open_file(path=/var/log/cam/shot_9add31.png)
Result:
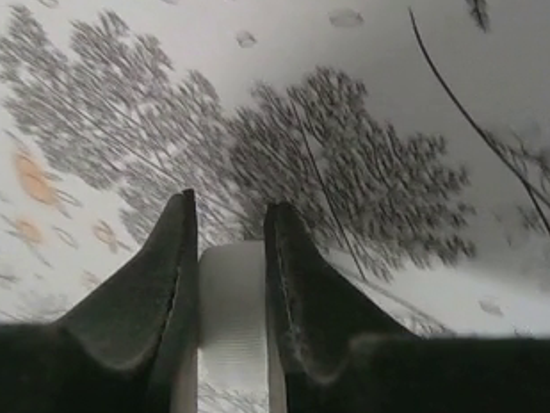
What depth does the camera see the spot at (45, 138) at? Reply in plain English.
The distance between the lens and the spot at (45, 138) is 18.0 centimetres.

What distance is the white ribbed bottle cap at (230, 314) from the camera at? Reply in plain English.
Relative to the camera, the white ribbed bottle cap at (230, 314) sits at a depth of 14.3 centimetres.

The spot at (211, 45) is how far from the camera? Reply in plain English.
In camera coordinates, the spot at (211, 45) has a depth of 13.3 centimetres.

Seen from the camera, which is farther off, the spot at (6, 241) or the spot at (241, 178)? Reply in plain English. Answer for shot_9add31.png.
Of the spot at (6, 241) and the spot at (241, 178), the more distant from the viewpoint is the spot at (6, 241).

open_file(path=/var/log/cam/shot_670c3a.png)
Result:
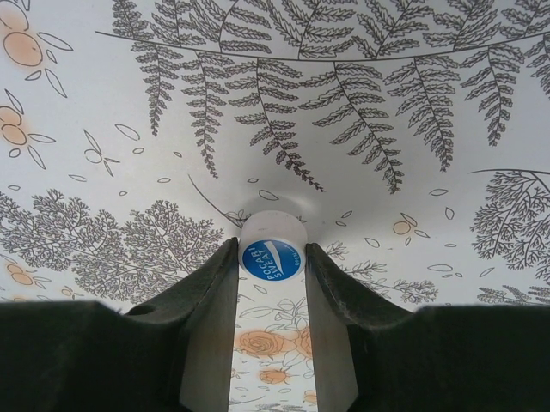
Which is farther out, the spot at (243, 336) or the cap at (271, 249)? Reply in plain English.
Of the spot at (243, 336) and the cap at (271, 249), the more distant from the viewpoint is the spot at (243, 336).

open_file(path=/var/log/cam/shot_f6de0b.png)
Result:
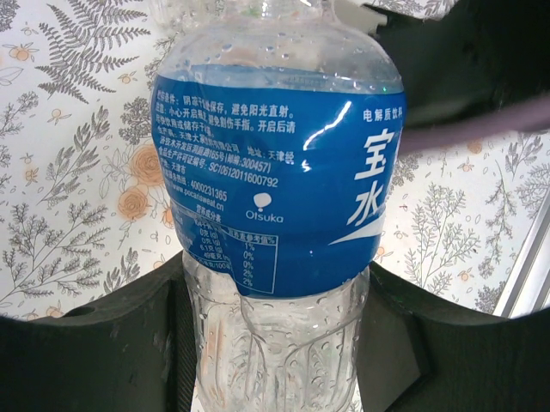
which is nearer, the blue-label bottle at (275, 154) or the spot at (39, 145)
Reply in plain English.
Of the blue-label bottle at (275, 154) and the spot at (39, 145), the lower depth value goes to the blue-label bottle at (275, 154).

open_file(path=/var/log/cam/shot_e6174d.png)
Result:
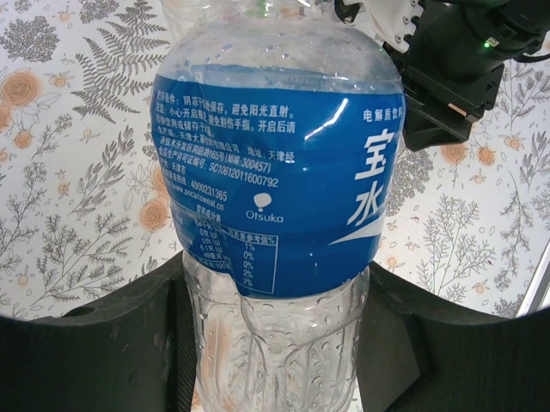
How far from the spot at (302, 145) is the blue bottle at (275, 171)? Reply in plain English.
From the blue bottle at (275, 171) to the spot at (302, 145) it is 0.7 centimetres.

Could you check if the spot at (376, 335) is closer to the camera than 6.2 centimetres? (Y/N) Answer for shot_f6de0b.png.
N

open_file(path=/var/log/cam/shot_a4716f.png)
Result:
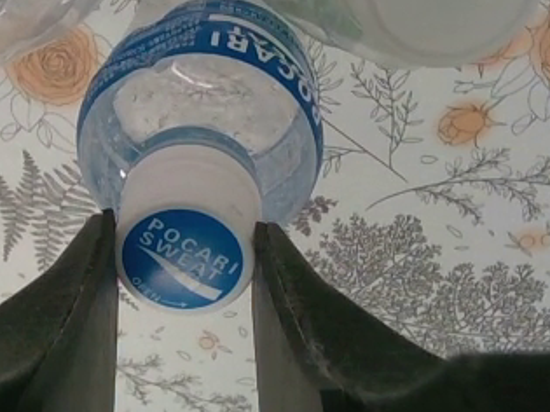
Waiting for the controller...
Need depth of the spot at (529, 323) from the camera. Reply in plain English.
The depth at the spot at (529, 323) is 34.8 centimetres.

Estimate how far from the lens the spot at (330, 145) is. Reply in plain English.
Looking through the camera, the spot at (330, 145) is about 30.0 centimetres away.

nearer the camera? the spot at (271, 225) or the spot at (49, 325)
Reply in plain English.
Out of the spot at (271, 225) and the spot at (49, 325), closest to the camera is the spot at (49, 325).

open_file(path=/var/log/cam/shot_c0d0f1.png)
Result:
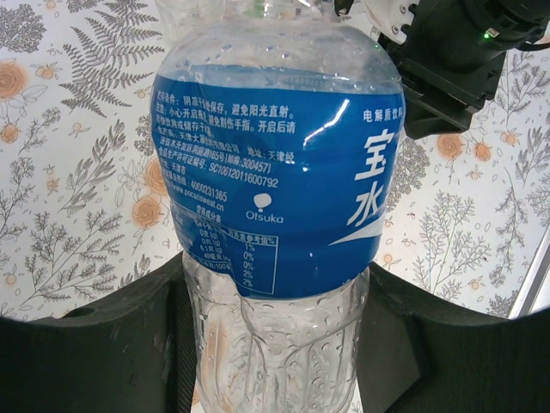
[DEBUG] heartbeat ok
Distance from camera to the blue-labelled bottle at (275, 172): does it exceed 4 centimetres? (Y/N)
Y

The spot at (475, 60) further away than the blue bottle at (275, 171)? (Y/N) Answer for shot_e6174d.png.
Y

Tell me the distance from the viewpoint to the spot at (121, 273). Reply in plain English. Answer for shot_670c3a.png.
From the lens, the spot at (121, 273) is about 17.8 centimetres away.

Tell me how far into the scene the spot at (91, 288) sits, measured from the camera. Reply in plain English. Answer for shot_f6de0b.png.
The camera is separated from the spot at (91, 288) by 30.8 centimetres.

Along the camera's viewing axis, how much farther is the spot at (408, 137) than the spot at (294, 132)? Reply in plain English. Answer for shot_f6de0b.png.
The range offset of the spot at (408, 137) beyond the spot at (294, 132) is 9.5 centimetres.

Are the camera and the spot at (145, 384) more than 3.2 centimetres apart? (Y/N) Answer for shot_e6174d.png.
Y

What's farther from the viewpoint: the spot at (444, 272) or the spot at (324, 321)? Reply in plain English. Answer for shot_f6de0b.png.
Depth comparison of the spot at (444, 272) and the spot at (324, 321): the farther is the spot at (444, 272).

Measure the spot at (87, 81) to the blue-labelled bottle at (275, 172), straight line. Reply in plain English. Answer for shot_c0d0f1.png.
The spot at (87, 81) and the blue-labelled bottle at (275, 172) sit about 37.2 centimetres from each other.

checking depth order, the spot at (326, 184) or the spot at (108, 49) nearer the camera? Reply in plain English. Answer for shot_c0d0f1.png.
Comparing how far the spot at (326, 184) and the spot at (108, 49) are from the camera, the nearer is the spot at (326, 184).

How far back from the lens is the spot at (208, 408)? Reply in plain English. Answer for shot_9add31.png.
The spot at (208, 408) lies at roughly 23.0 centimetres from the camera.

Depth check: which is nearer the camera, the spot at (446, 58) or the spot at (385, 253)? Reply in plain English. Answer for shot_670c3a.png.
Out of the spot at (446, 58) and the spot at (385, 253), closest to the camera is the spot at (446, 58).

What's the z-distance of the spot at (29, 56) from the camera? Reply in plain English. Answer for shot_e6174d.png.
The estimated depth of the spot at (29, 56) from the camera is 36.8 centimetres.

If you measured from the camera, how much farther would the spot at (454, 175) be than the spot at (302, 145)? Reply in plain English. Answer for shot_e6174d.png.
How much farther the spot at (454, 175) is than the spot at (302, 145) from the camera: 30.8 centimetres.

